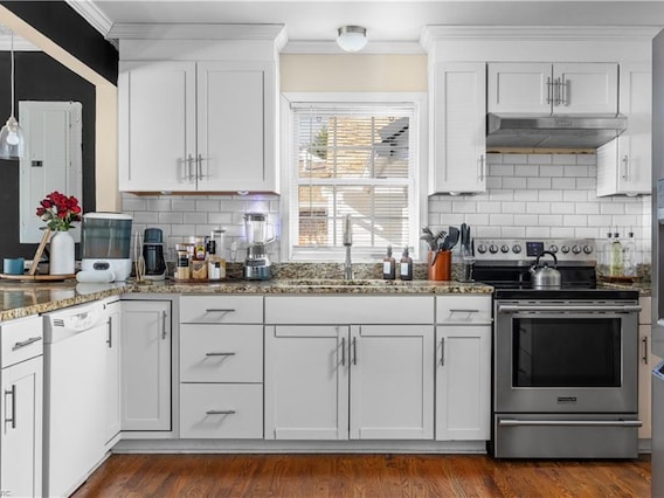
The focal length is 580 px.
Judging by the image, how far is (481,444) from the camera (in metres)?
3.13

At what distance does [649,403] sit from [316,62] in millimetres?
2795

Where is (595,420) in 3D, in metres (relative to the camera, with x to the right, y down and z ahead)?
(1.39, 0.90, 3.00)

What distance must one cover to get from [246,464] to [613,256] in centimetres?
253

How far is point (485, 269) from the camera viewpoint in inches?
142

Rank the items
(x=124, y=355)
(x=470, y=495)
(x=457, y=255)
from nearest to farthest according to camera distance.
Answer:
(x=470, y=495) < (x=124, y=355) < (x=457, y=255)

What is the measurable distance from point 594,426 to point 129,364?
249 centimetres

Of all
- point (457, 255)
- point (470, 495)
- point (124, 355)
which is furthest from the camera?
point (457, 255)

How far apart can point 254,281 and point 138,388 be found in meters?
0.88

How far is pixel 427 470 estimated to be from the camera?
290 centimetres

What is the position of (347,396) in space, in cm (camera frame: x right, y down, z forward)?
(8, 79, 308)

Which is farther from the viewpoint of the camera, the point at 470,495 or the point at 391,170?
the point at 391,170

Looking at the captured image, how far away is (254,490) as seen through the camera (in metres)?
2.66

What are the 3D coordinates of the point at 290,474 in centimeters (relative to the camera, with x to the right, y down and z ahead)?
(-21, 111, 285)

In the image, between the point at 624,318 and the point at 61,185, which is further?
the point at 61,185

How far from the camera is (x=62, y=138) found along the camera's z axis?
3928mm

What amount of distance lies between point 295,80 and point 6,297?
215cm

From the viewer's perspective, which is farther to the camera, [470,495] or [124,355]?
[124,355]

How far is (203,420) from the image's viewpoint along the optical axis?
10.1 ft

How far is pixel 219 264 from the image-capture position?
3501 millimetres

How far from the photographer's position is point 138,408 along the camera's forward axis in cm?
310

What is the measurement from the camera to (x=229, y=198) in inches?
147

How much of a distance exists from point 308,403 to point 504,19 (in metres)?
2.41
